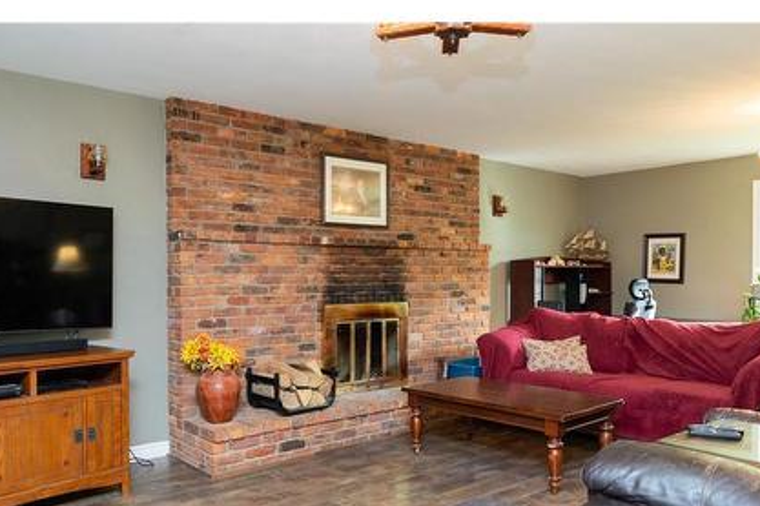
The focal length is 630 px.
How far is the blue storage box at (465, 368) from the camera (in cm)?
534.4
